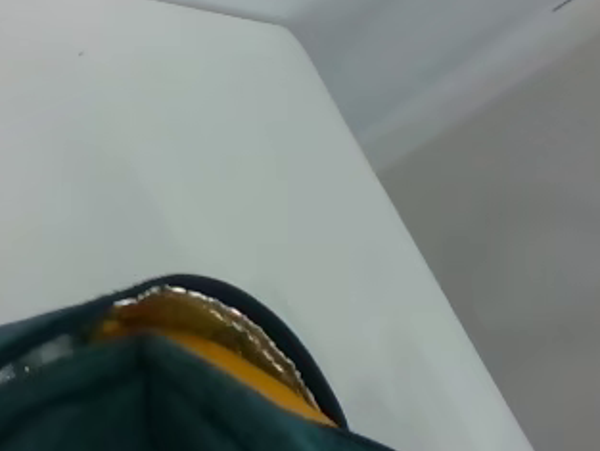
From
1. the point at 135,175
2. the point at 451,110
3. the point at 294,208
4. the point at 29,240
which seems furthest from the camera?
the point at 451,110

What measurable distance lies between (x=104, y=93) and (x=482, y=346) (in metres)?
0.906

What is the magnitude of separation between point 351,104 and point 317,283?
48.7 cm

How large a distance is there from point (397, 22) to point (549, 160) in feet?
1.435

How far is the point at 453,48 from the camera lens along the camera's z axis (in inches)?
45.75

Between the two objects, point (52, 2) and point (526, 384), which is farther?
point (526, 384)

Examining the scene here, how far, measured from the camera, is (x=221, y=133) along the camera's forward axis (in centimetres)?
69.7

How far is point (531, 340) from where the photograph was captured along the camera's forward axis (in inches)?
55.06

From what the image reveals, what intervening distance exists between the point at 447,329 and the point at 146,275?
1.174 feet

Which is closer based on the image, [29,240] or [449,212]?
[29,240]

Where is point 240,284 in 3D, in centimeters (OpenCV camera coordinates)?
(-3.1, 3.1, 61.6)

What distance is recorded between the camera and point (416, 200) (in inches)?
56.27

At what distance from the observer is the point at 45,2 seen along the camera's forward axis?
595mm

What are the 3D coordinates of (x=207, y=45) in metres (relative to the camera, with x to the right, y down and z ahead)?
(-0.059, -0.115, 0.750)

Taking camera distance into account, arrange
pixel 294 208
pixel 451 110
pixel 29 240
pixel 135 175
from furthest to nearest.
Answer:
1. pixel 451 110
2. pixel 294 208
3. pixel 135 175
4. pixel 29 240

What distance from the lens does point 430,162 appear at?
1420 millimetres

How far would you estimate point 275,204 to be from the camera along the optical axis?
70.9cm

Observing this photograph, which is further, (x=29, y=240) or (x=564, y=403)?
(x=564, y=403)

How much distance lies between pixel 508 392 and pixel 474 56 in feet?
1.396

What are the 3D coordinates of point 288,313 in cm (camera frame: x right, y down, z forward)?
(-0.6, 4.9, 64.5)

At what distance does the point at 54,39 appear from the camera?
58.4 centimetres

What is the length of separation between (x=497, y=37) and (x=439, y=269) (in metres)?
0.333

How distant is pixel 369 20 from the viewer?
95.7 cm
